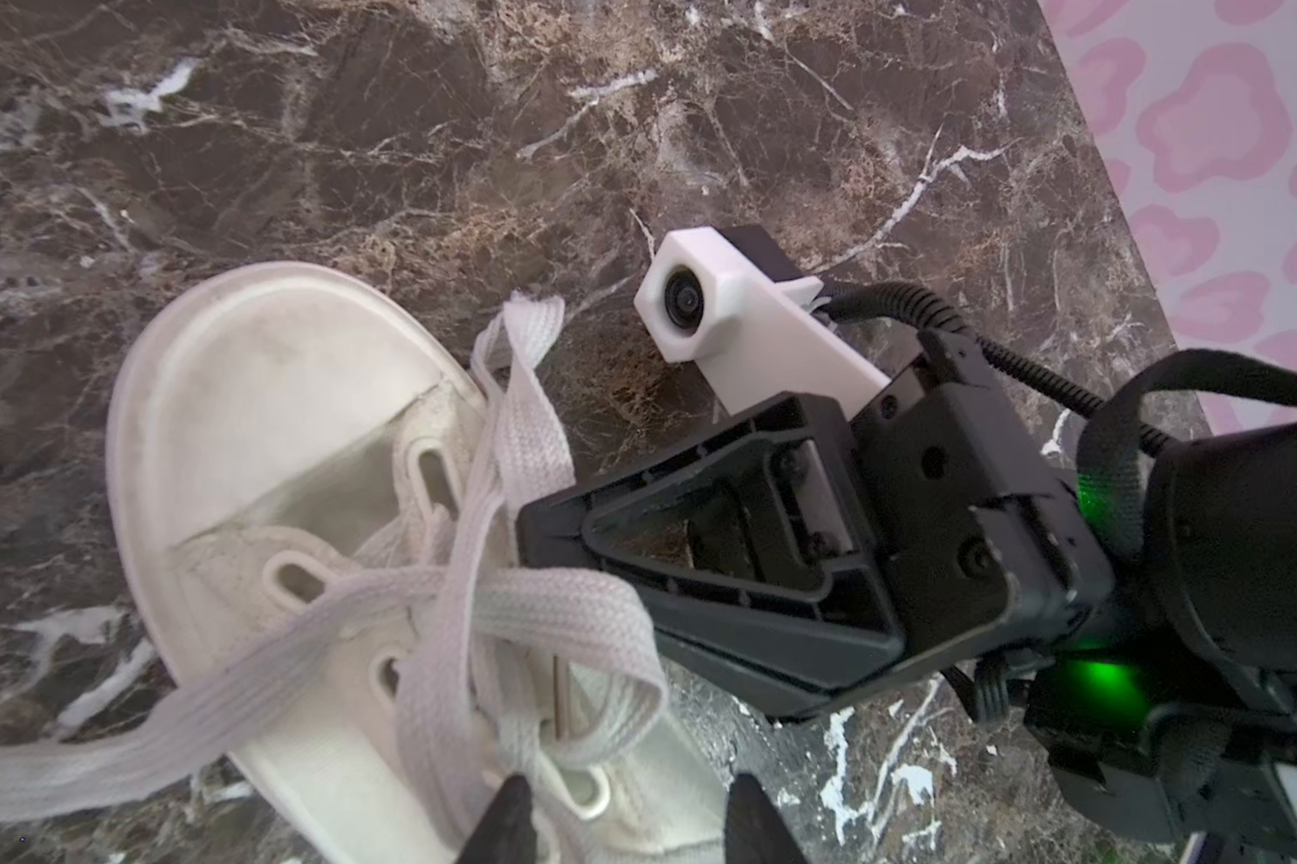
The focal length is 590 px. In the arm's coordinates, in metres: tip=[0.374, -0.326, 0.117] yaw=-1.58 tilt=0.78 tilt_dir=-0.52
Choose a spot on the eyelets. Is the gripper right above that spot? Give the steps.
Eyelets: pixel (293, 574)
Spot straight below the gripper: (550, 760)
Offset right in the picture: about -0.051 m
Offset up in the picture: about 0.037 m
Picture right, in the arm's axes = (cos(yaw), sin(yaw)) = (cos(-1.58), sin(-1.58)) = (-0.009, -1.000)
Picture up, in the arm's axes = (-sin(yaw), cos(yaw)) = (1.000, -0.009)
Move = offset right * picture right + offset up * picture up = -0.051 * (-0.009, -1.000) + 0.037 * (1.000, -0.009) = (0.037, 0.051) m
New position = tip + move = (0.374, -0.326) + (0.037, 0.051) = (0.411, -0.275) m
Distance to move = sqrt(0.037^2 + 0.051^2) = 0.063 m
Lined up (within 0.02 m)? 0.063 >= 0.02, so no
